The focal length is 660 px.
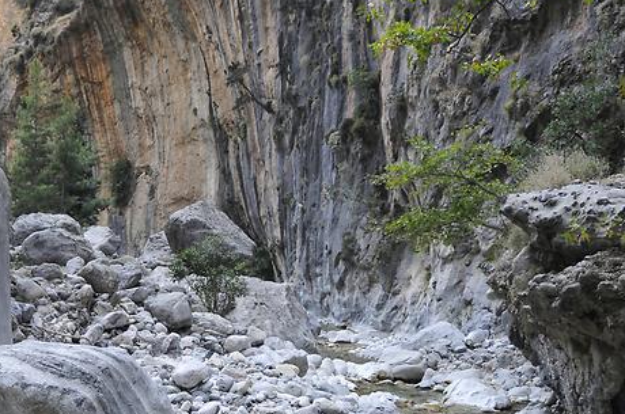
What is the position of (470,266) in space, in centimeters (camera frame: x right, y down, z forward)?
(371, 145, 1595)

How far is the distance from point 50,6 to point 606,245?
4204 centimetres

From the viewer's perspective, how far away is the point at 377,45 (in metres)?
5.04

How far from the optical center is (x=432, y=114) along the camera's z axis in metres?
19.5

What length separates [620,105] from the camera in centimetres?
1296

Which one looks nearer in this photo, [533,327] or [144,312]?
[533,327]

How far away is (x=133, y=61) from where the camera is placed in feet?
127

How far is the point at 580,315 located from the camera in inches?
237

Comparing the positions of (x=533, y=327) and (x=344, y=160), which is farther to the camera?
(x=344, y=160)

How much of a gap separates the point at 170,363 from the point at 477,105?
11932 mm

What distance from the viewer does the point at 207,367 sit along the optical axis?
8.34 m

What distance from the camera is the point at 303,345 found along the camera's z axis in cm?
1260

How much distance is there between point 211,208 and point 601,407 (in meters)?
20.2

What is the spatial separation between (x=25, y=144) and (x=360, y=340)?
58.7ft

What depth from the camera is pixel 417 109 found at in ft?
66.9

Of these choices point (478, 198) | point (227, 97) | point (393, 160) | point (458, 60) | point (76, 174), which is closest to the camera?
point (478, 198)

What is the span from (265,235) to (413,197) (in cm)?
1452

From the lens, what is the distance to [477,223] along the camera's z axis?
1275 centimetres

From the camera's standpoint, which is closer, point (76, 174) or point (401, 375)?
point (401, 375)

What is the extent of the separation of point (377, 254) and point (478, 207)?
29.7 feet

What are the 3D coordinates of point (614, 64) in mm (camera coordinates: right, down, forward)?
(5845, -2731, 13716)

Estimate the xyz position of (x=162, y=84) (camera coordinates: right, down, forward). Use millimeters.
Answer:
(-8617, -6903, 37744)

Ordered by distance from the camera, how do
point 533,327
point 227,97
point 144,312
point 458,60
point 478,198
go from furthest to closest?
1. point 227,97
2. point 458,60
3. point 478,198
4. point 144,312
5. point 533,327
